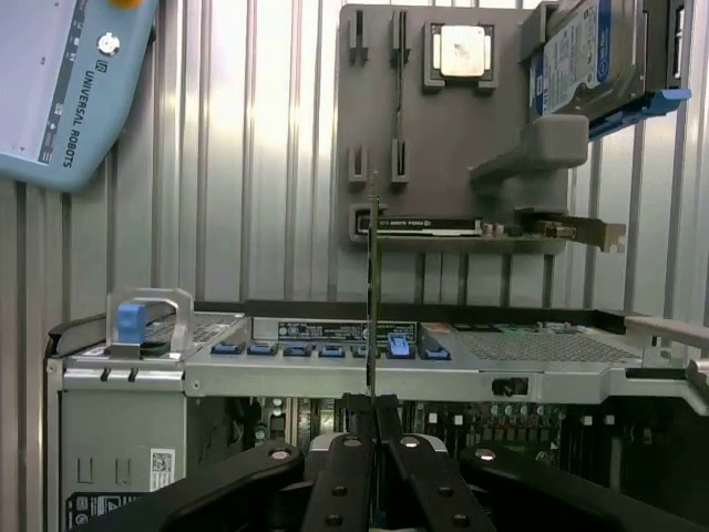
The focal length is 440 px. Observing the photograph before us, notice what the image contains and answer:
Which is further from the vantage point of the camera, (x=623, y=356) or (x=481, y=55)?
(x=481, y=55)

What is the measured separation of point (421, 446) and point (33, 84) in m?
0.416

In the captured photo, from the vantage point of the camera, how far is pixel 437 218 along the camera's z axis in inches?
12.45

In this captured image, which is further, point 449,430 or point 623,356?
point 449,430

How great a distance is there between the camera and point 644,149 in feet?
1.323

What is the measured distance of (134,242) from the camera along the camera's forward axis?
0.388 meters

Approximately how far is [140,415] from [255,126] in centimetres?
26.0

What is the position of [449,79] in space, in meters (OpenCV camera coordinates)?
(0.083, -0.166, 0.375)

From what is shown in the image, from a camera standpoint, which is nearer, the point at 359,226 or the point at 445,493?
the point at 445,493

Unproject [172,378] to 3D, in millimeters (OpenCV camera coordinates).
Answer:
(-95, 56, 227)

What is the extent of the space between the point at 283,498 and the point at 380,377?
5.50 inches

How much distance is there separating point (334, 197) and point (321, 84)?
0.101 metres

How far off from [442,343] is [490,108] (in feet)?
0.726

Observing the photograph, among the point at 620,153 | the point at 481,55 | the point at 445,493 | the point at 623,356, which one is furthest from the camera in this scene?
the point at 620,153

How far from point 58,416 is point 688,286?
0.514 metres

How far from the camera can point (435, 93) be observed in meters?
0.383

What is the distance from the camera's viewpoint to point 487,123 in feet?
1.269

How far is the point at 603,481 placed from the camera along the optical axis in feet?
1.289

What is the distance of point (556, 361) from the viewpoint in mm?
256

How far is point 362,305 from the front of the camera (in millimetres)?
384

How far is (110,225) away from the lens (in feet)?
1.270

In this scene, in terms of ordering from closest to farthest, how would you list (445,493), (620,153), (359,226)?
(445,493) → (359,226) → (620,153)

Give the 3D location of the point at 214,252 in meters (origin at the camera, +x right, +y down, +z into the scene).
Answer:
(-0.125, -0.017, 0.391)
